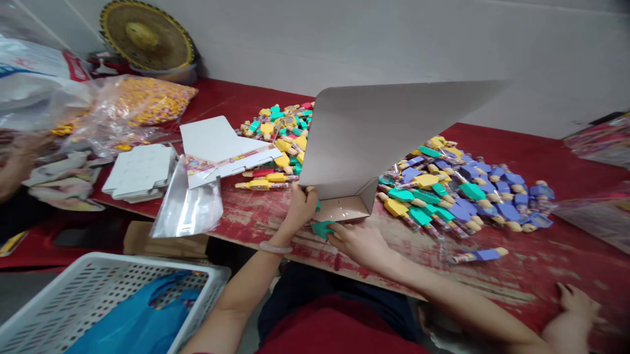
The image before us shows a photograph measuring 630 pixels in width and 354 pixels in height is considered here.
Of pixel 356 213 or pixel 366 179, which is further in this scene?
pixel 356 213

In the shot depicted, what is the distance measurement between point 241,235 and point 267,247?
193 mm

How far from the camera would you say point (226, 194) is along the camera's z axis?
0.54 m

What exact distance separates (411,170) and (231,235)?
718 millimetres

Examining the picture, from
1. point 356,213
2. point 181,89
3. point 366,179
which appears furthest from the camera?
point 181,89

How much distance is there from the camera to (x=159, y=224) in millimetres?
421

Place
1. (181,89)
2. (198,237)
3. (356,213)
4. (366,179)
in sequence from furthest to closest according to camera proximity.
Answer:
(181,89) > (198,237) > (356,213) > (366,179)

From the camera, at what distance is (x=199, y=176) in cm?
48.4

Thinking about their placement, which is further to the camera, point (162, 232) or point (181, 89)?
point (181, 89)

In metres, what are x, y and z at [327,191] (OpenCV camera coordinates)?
(0.050, 0.055, 0.448)

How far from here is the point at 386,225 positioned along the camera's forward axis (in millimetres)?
508

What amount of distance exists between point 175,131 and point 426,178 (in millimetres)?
1091

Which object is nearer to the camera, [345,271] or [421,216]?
[345,271]

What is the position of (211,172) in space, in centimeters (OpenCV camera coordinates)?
(-31.4, -2.2, 49.1)

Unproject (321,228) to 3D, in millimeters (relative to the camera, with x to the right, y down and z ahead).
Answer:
(25, 154, 356)

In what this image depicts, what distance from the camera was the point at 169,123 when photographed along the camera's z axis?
2.447 feet

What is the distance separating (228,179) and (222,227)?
22.0 centimetres

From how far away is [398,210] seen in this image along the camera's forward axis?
519 mm

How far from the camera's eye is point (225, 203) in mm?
518

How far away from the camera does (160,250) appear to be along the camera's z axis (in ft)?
2.06

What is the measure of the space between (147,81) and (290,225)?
113.0 cm

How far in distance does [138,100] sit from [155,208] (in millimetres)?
720

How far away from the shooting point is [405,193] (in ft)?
1.75
